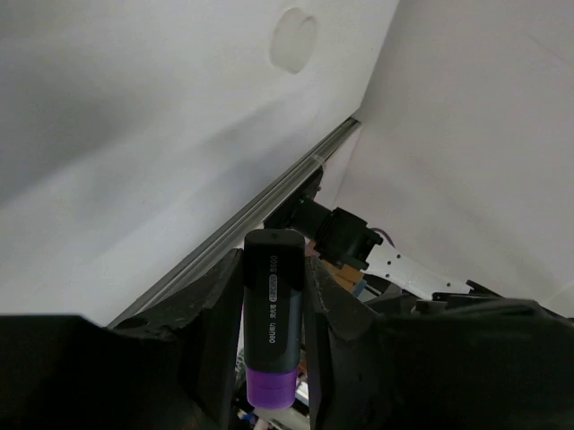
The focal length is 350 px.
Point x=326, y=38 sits 0.398 m from the camera.
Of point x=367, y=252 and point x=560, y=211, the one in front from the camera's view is point x=367, y=252.
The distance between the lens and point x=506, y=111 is 0.629 m.
